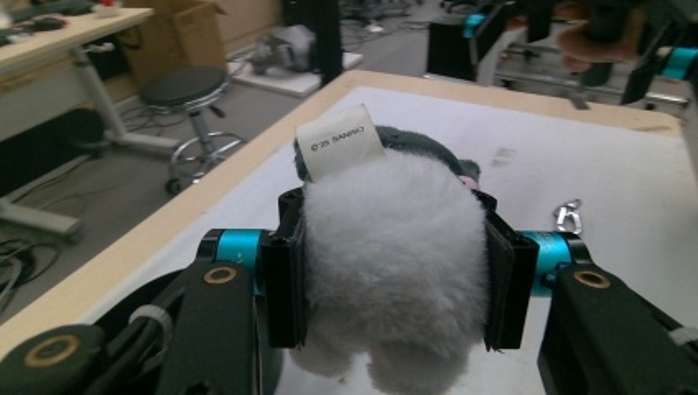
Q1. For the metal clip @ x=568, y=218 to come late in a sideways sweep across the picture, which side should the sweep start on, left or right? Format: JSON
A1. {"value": "left"}

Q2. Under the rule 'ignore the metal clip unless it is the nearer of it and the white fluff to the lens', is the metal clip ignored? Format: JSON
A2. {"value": "yes"}

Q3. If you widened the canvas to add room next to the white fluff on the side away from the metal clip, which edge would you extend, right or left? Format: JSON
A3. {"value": "left"}

